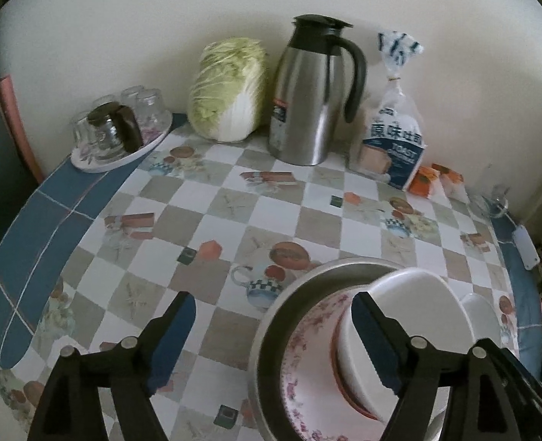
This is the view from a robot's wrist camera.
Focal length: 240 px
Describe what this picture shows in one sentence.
Black gripper fingers reach over a table with a patterned cloth, where a white bowl sits tilted in a large round metal dish, with a cabbage, a steel thermos jug, a clear plastic bag and a plate of cups behind.
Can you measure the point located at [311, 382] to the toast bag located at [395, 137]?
377 millimetres
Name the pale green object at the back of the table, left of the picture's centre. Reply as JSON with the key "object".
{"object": "cabbage"}
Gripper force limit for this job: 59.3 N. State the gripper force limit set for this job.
The gripper force limit is 59.3 N.
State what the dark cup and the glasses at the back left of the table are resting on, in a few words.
A white plate.
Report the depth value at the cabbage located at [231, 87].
339 millimetres
